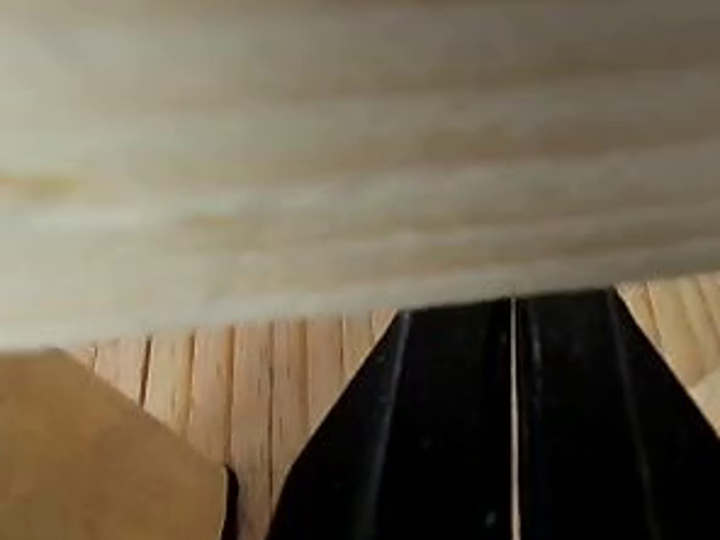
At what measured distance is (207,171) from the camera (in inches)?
1.89

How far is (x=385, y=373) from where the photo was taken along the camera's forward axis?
0.231 ft

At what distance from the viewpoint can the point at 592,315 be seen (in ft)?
0.231

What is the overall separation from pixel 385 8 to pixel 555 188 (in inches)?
0.70

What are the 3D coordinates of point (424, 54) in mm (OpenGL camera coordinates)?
(4, 12, -42)

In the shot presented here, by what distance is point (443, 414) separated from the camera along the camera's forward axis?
6.6cm

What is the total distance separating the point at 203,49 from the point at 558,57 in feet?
0.066

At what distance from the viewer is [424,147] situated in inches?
1.84

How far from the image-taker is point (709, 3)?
39 millimetres

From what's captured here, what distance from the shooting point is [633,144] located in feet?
0.151

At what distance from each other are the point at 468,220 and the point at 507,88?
0.43 inches

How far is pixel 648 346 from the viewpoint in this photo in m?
0.068

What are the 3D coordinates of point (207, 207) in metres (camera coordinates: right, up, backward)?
(-0.010, 0.004, -0.050)

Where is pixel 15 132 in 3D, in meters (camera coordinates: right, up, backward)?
(-0.019, 0.008, -0.046)

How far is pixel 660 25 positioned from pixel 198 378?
166mm

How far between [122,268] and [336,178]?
1.6 centimetres

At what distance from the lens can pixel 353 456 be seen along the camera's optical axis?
6.5cm

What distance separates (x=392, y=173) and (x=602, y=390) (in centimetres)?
3.0
